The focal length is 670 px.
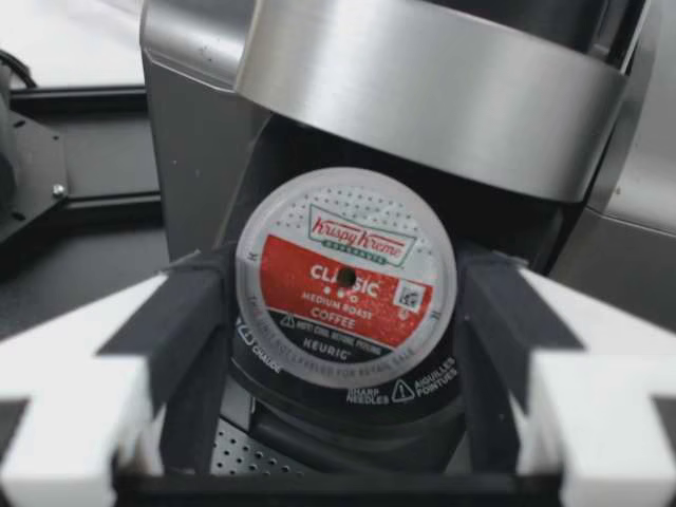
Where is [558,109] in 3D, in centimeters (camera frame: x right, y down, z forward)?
(5.0, -3.4, 14.9)

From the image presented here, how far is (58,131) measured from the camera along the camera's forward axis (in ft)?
2.070

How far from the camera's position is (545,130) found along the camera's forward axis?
15.0cm

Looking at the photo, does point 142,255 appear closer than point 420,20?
No

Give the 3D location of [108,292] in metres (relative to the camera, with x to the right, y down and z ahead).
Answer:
(-0.173, 0.022, 0.514)

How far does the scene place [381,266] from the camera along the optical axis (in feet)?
0.387

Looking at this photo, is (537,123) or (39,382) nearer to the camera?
(39,382)

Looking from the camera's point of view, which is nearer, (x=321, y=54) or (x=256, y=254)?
(x=256, y=254)

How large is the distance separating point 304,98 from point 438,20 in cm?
3.4

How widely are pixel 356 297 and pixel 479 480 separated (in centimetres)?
6.1

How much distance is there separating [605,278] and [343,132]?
0.139m

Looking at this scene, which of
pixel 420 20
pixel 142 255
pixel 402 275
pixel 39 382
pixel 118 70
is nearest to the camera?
pixel 39 382

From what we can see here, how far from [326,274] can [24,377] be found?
6.1cm

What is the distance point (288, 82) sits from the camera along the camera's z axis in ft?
0.509

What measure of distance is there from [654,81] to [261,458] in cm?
29.8

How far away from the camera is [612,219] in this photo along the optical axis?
0.224m

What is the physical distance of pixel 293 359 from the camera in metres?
0.124

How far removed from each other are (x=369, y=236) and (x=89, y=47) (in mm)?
724

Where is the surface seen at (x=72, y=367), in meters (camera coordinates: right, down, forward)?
(-0.027, 0.011, 0.069)

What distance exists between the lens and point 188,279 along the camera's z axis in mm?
99

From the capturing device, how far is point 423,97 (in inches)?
5.68

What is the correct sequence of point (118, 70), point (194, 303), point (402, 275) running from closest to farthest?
1. point (194, 303)
2. point (402, 275)
3. point (118, 70)

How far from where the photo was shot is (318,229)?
118mm
